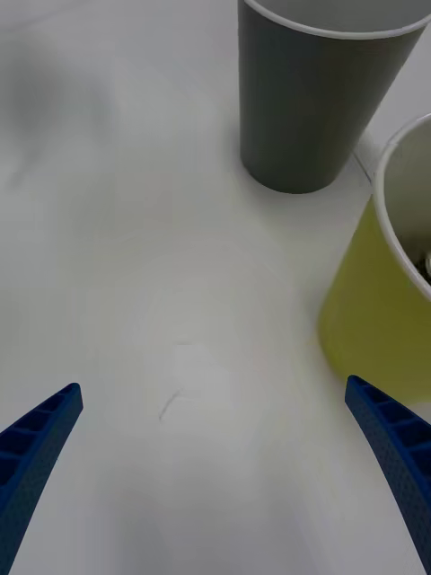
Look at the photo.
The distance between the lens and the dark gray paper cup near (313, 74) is 333 mm.
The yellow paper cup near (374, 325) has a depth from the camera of 267 mm.
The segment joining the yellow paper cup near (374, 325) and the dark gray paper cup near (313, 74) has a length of 244 mm.
